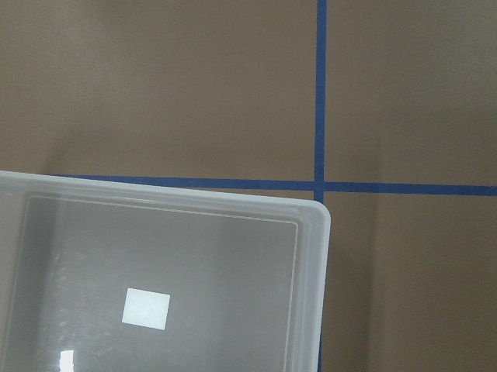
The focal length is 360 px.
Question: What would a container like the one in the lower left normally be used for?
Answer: Storing or carrying items

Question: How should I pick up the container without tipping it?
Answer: Hold opposite sides and keep it level

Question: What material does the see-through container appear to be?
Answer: Translucent plastic

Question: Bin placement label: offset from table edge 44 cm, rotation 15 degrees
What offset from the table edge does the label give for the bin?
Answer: 44 cm

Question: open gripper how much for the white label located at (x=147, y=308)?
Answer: I'd estimate 4 cm.

